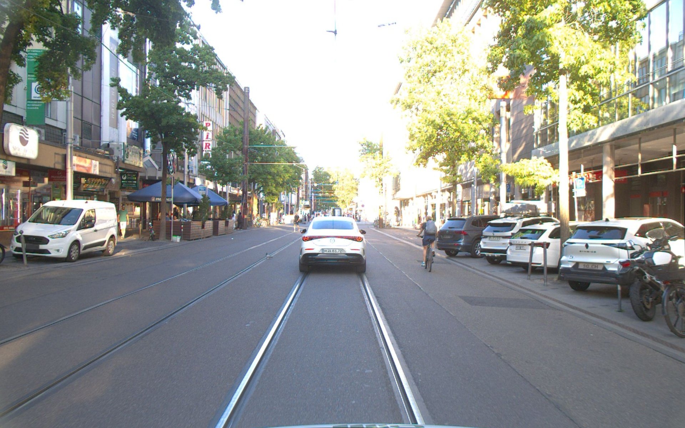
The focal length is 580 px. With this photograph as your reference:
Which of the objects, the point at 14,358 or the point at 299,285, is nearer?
the point at 14,358

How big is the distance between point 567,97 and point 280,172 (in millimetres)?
60288

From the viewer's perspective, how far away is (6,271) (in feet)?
49.0

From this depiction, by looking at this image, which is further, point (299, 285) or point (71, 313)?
point (299, 285)

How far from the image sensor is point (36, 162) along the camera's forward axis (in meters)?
20.8

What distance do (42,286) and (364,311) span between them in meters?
7.51

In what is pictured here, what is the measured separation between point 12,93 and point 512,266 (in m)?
15.9

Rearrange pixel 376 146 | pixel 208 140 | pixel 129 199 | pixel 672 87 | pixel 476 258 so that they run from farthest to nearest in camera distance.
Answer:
pixel 376 146, pixel 208 140, pixel 129 199, pixel 476 258, pixel 672 87

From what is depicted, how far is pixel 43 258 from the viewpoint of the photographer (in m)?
16.7

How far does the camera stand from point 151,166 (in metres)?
37.3

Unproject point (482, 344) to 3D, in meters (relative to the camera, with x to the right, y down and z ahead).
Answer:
(1.65, 1.55, 7.04)

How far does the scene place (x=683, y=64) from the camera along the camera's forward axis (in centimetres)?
1596

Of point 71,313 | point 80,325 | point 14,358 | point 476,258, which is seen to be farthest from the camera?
point 476,258

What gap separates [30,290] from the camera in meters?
11.5

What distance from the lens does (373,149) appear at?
75.6 meters

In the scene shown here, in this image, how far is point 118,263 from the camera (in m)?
17.9

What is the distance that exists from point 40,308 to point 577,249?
34.4 feet

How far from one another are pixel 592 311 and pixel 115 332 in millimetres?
7988

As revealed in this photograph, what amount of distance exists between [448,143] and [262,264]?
14624 mm

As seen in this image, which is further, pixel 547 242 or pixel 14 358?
pixel 547 242

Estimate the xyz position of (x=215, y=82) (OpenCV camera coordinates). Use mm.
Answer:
(-7275, -6671, 31521)

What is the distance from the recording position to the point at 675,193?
71.8ft

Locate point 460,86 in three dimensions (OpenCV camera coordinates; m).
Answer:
(5.70, -6.04, 29.37)
